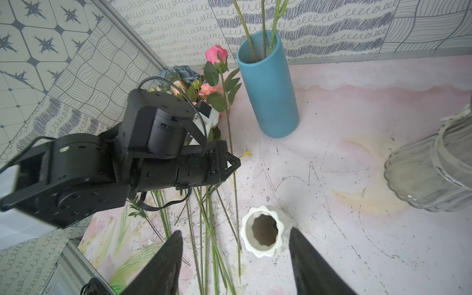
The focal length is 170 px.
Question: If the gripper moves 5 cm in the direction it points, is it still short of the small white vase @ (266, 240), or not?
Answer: Yes.

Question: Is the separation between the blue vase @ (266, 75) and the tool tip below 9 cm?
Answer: No.

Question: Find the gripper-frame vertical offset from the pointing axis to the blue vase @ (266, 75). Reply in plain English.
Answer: The gripper's vertical error to the blue vase @ (266, 75), expressed in its own frame, is 6.3 cm up.

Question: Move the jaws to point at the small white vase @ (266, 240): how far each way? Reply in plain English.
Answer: The in-plane displacement between the gripper axis and the small white vase @ (266, 240) amounts to 3.8 cm right and 9.6 cm down.

